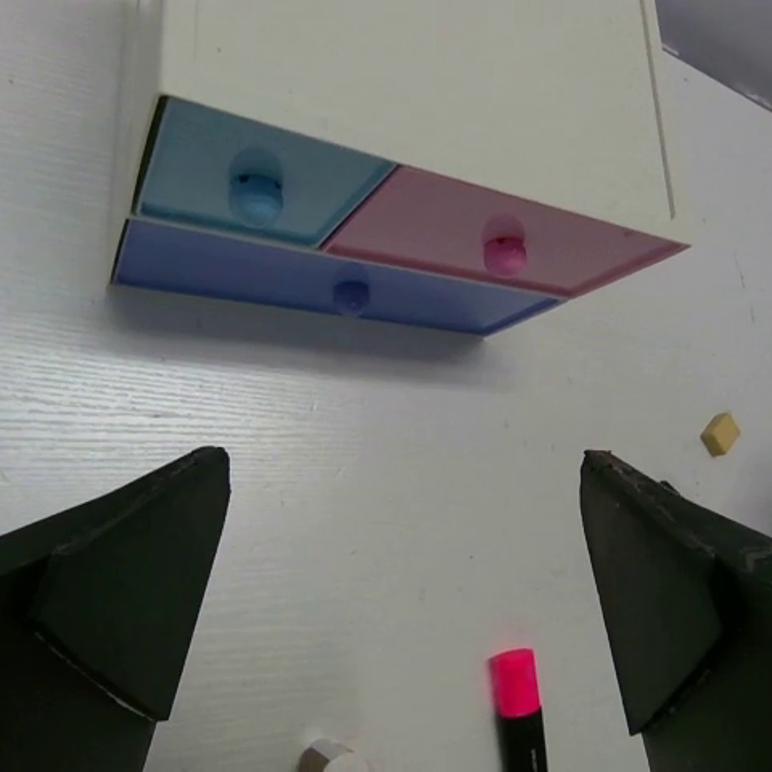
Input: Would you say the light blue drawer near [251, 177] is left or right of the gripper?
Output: Left, as far as I can tell.
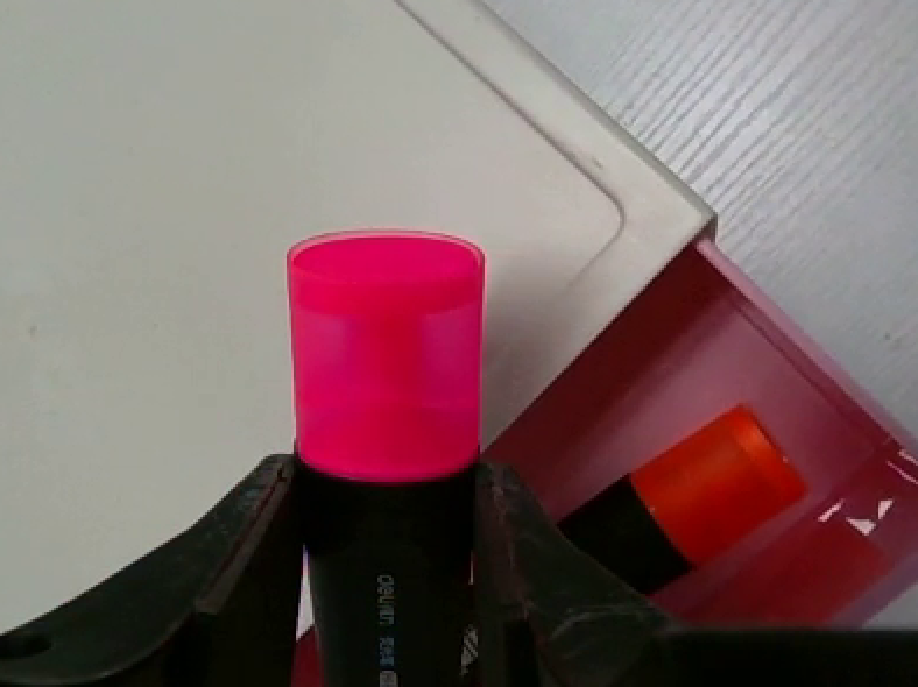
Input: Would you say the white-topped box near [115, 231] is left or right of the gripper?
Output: Left, as far as I can tell.
